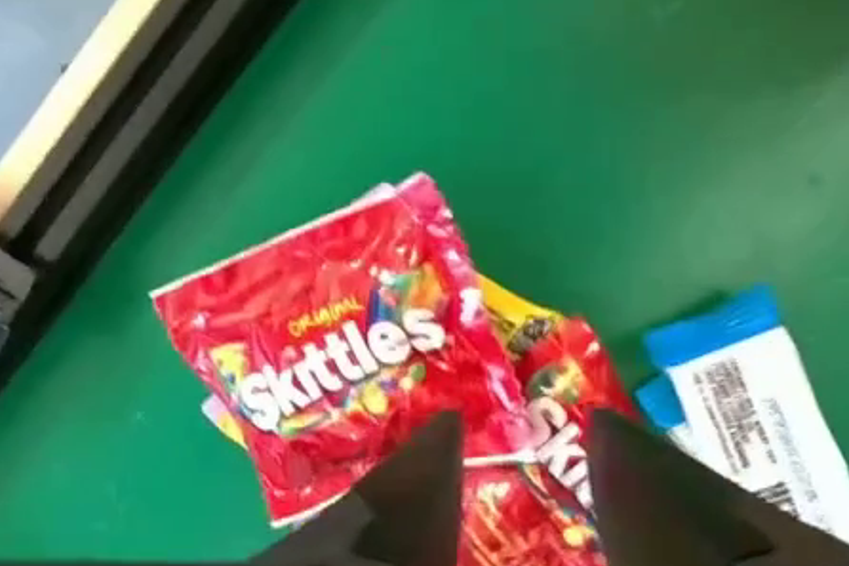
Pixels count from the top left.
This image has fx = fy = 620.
If a text caption were centered exactly between the bigger red packet near x=328, y=355 and the white-blue packet near x=749, y=414, on which side of the caption would the white-blue packet near x=749, y=414 be: right or left?
Options: left | right

right

Would a left-to-right scan of this photo reach the white-blue packet near x=749, y=414 before the bigger red packet near x=328, y=355?
Options: yes | no

no

